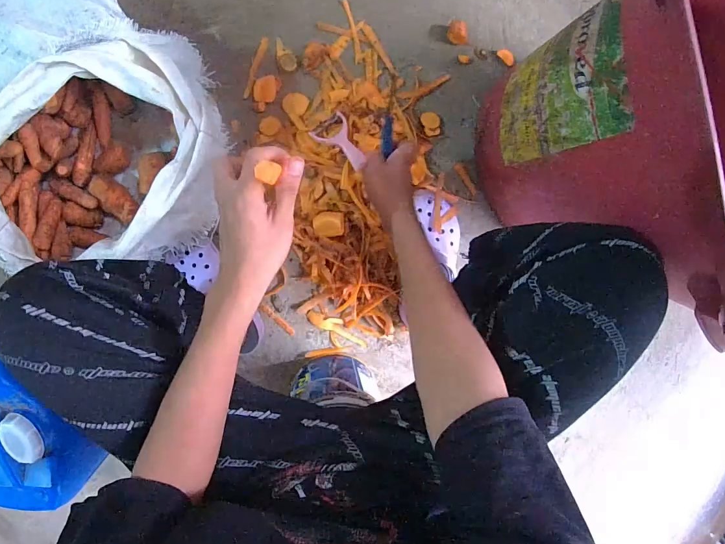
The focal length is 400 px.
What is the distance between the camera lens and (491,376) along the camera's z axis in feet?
1.076

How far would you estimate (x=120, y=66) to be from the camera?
428 millimetres

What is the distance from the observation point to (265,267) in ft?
1.058

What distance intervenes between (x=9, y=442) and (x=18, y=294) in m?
0.274

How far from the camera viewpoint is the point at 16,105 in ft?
1.198

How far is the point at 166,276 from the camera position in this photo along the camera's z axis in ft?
1.570

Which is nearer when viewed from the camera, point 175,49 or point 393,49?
point 175,49

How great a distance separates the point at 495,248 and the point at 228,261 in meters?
0.342

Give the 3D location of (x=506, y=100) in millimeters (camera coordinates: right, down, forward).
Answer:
(231, -256, 545)

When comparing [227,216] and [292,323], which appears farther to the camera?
[292,323]

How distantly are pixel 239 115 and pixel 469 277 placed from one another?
461 mm

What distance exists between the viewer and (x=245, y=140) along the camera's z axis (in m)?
0.640

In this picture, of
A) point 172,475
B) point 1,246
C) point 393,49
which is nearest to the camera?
point 172,475

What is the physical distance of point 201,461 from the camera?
0.298 meters

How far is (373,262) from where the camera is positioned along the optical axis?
68.9cm

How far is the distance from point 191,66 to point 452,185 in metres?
0.500

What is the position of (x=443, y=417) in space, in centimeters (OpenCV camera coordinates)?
(7.4, 12.2, 32.3)

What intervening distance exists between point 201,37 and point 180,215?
1.157 ft

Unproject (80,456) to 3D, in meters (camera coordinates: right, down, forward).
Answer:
(-0.363, 0.252, 0.392)

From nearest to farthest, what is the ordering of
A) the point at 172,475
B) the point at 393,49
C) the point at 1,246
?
the point at 172,475 → the point at 1,246 → the point at 393,49

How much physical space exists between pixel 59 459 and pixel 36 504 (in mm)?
95

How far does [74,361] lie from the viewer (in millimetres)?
257

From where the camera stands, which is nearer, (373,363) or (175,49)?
(175,49)
